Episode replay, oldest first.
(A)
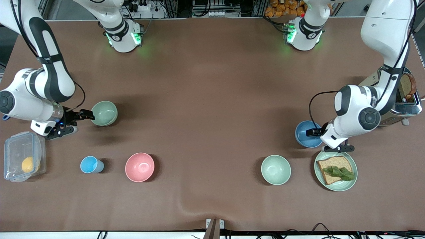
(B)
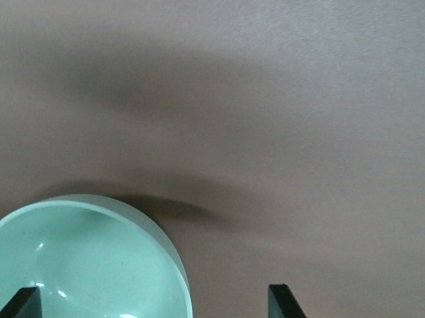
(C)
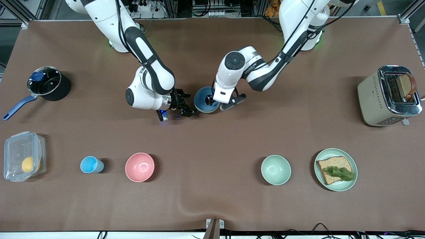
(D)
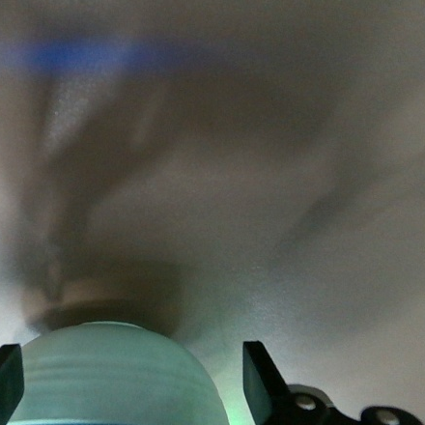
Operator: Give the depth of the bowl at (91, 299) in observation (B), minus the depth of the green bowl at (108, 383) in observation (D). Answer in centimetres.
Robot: 12.7
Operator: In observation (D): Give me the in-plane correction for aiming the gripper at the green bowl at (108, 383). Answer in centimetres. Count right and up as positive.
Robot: [-1.0, -0.9]
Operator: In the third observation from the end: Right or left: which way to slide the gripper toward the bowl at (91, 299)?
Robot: left
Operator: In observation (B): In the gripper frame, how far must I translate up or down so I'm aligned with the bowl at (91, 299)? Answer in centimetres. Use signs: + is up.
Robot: -6.1
